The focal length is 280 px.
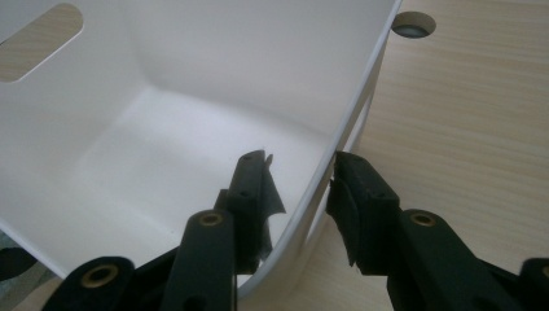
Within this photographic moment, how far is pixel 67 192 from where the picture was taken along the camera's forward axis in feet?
0.806

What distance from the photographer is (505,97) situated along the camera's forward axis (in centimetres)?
25.1

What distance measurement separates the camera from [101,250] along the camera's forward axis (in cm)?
20.5

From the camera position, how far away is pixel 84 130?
0.268m

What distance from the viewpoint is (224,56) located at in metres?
0.256

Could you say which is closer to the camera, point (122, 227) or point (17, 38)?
point (122, 227)

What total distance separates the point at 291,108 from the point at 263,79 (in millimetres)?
36

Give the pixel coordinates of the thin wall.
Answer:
(350, 103)

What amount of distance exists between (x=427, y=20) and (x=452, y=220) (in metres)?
0.237

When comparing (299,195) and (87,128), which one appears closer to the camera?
(299,195)

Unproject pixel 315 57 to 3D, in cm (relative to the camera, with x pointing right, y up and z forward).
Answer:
(3.3, 7.8, 22.1)

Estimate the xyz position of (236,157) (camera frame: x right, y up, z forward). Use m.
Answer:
(-0.033, -0.001, 0.255)

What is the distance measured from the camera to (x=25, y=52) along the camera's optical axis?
0.385m

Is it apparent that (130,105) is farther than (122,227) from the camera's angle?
Yes

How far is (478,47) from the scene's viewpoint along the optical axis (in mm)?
285

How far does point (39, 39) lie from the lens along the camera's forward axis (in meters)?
0.396

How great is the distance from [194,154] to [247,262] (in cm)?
19.9

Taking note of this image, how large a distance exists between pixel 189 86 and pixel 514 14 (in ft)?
1.162
